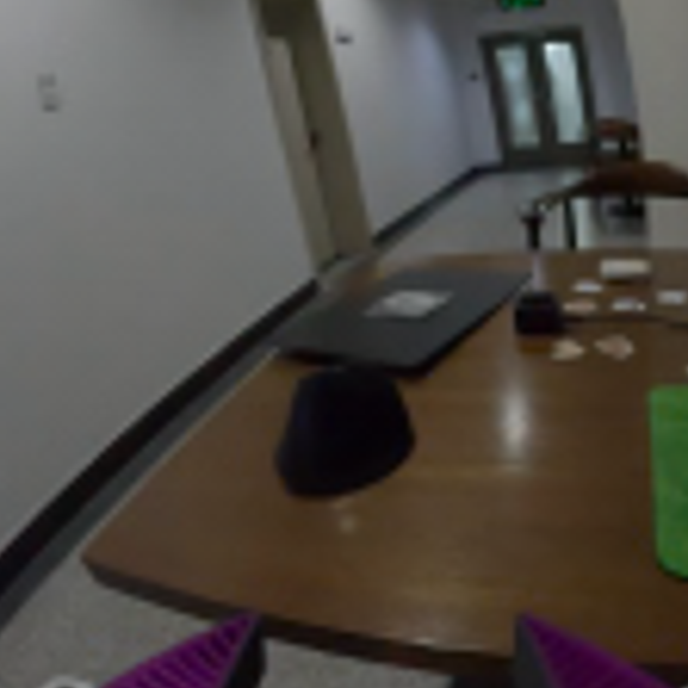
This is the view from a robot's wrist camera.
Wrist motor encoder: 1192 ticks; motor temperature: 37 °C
How far is it from the dark laptop at (x=399, y=325) over to pixel (x=244, y=65)? Measure in cm.
254.1 cm
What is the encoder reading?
1192 ticks
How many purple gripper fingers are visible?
There are two purple gripper fingers.
ok so the dark laptop at (x=399, y=325) and the wooden table at (x=467, y=511), which one is further away from the camera in this shot
the dark laptop
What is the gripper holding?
Nothing
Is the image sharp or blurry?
Blurry and low resolution
